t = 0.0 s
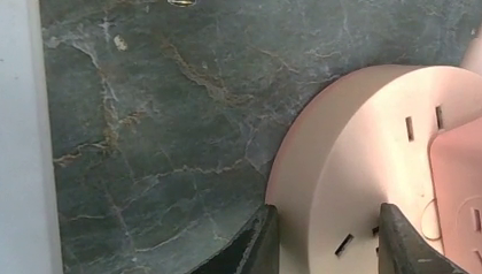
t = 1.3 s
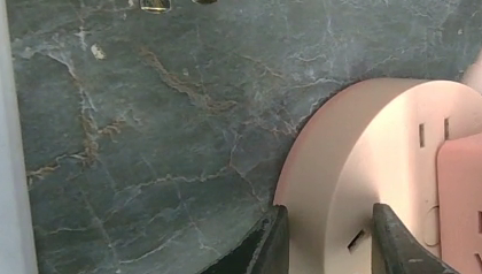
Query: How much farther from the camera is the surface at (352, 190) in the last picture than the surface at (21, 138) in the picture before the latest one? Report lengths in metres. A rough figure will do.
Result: 0.04 metres
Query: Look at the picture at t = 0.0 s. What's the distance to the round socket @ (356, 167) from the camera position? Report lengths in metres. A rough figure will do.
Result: approx. 0.14 metres
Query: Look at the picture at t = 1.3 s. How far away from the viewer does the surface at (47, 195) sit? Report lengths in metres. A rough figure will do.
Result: approx. 0.13 metres
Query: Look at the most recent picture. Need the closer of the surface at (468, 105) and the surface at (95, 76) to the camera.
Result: the surface at (95, 76)
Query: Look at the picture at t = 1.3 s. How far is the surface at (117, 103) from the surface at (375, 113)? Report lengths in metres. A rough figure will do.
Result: approx. 0.07 metres
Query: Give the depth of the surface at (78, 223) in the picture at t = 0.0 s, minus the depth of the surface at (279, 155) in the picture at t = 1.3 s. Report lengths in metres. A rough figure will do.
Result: -0.03 metres
